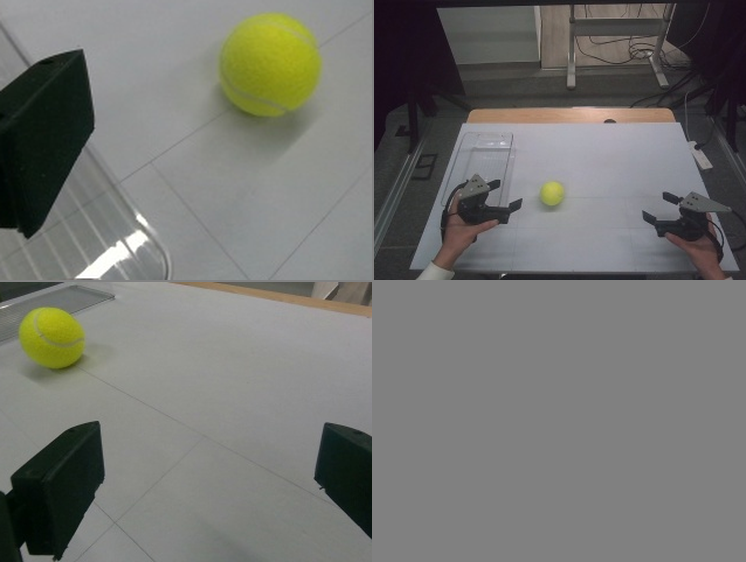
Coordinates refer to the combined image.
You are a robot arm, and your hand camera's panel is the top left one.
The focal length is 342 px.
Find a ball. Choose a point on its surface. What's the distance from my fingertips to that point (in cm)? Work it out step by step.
Where the fingertips would meet: at (230, 83), depth ≈ 10.8 cm
Ball: at (269, 65), depth ≈ 19.6 cm
Ahead = object depth − fingertip depth = 19.6 − 10.8 = 8.8 cm
Right of the fingertips ≈ 2.6 cm
Down from the fingertips ≈ -1.4 cm
Straight-line distance = √(ahead² + right² + down²) = √(8.8² + 2.6² + (-1.4)²) = 9.3 cm
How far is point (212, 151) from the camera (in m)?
0.22
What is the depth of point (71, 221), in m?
0.18
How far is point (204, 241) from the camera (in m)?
0.18
